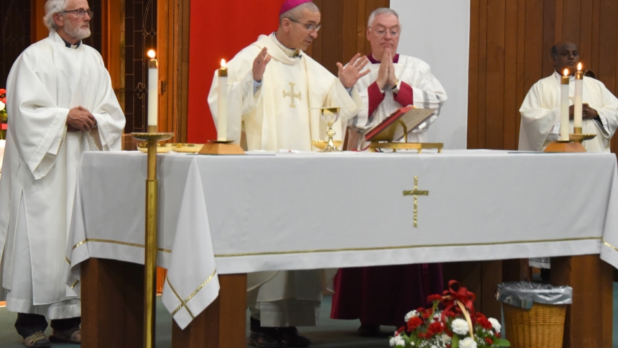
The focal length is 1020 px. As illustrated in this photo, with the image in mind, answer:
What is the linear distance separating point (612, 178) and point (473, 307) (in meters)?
1.04

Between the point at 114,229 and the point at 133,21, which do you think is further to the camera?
the point at 133,21

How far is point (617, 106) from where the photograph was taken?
7769 millimetres

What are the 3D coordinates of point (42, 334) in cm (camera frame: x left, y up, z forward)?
(136, -82, 518)

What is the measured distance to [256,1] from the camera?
6956mm

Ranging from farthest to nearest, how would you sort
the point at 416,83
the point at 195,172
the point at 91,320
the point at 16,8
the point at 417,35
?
the point at 16,8 → the point at 417,35 → the point at 416,83 → the point at 91,320 → the point at 195,172

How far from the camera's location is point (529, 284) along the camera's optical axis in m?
4.82

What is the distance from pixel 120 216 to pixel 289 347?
4.59 feet

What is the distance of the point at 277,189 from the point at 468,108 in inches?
174

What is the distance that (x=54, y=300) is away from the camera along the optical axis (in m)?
5.18

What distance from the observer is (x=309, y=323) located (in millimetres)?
5228

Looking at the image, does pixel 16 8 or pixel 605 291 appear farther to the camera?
pixel 16 8

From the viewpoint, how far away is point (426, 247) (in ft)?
14.3

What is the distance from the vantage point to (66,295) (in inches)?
205

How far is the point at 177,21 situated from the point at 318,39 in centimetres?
116

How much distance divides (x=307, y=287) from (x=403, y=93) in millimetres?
1425

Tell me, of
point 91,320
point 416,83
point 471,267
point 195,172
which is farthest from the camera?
point 416,83

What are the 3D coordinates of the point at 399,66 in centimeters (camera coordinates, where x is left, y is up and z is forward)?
(-57, 68, 638)

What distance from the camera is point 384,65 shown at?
5.76 m

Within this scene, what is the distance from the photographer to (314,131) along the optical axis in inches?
218

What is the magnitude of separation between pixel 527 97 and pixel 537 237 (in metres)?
3.28

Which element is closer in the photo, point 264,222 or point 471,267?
point 264,222

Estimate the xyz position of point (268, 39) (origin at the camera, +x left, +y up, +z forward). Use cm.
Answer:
(22, 74, 555)
